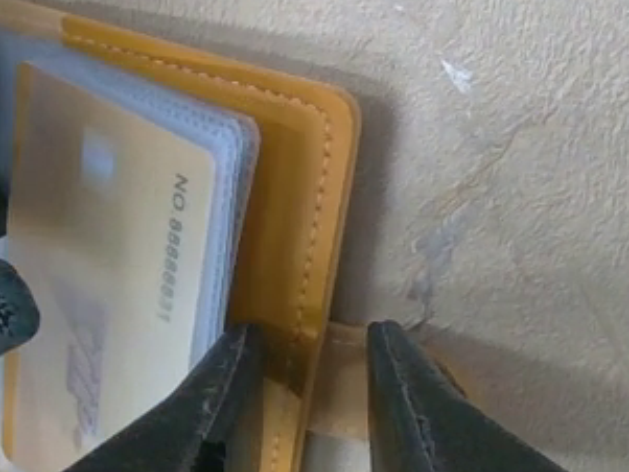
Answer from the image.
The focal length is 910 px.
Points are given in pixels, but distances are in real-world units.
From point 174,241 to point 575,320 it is 6.5 centimetres.
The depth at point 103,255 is 15.9 centimetres.
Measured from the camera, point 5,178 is 16.9 centimetres away.
